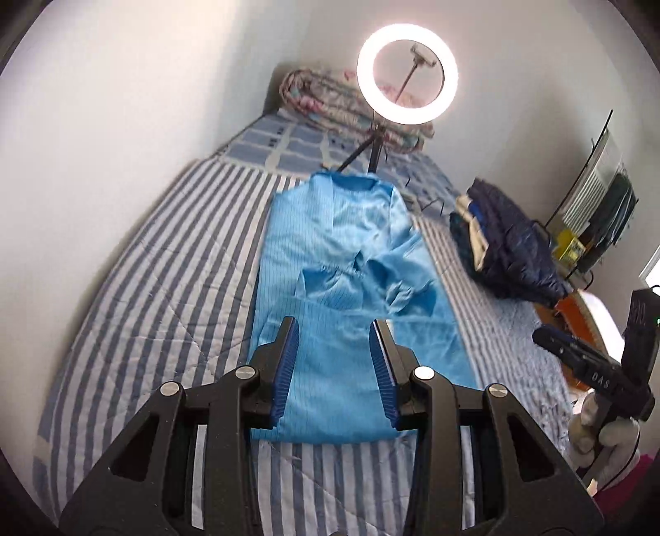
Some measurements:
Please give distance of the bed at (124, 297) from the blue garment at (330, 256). 28.6 centimetres
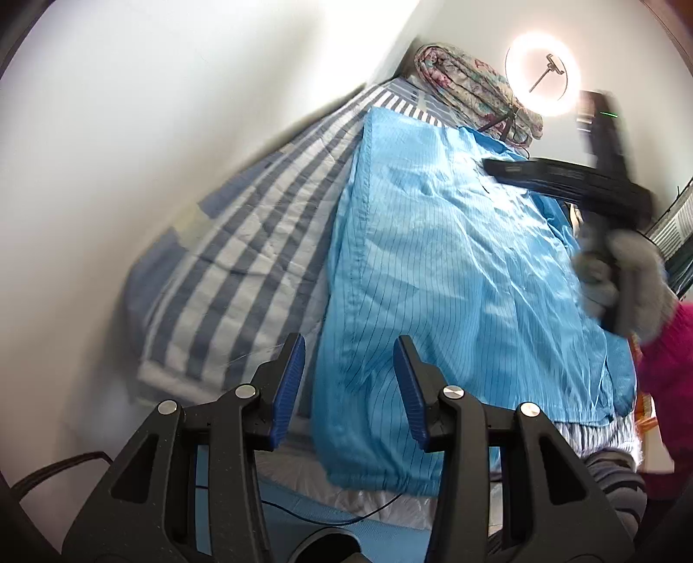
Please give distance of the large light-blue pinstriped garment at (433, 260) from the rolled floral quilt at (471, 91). 122.0 centimetres
